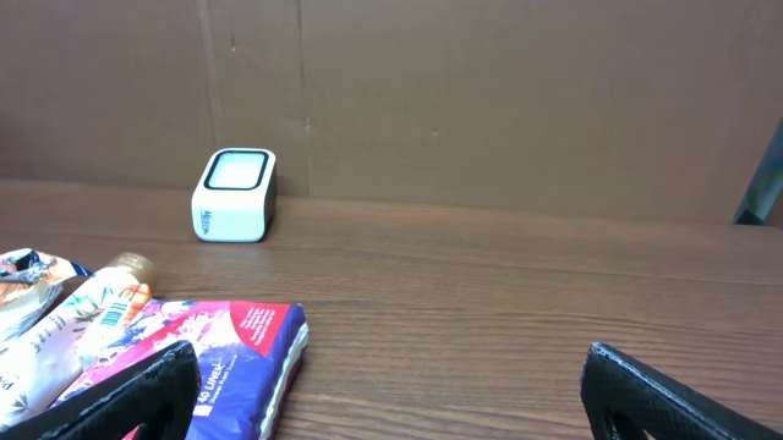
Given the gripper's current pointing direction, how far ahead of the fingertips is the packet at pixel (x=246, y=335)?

The packet at pixel (x=246, y=335) is 14.4 centimetres ahead.

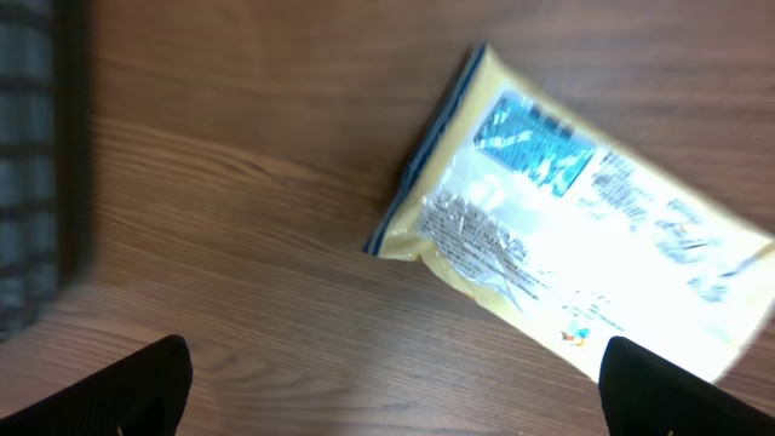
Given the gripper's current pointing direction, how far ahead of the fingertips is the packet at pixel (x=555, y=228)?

The packet at pixel (x=555, y=228) is 12.8 centimetres ahead.

